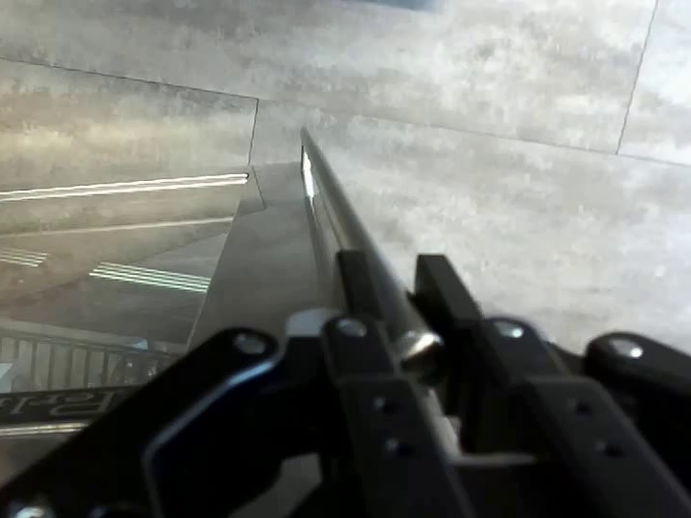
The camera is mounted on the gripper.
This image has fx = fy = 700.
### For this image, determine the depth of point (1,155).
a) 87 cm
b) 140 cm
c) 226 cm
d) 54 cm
a

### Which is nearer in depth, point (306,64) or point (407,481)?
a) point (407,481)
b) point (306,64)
a

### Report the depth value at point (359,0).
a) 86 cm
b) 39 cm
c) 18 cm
a

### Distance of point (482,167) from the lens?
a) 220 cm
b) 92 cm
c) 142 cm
b

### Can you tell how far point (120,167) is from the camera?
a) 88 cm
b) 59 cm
a

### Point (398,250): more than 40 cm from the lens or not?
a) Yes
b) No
a

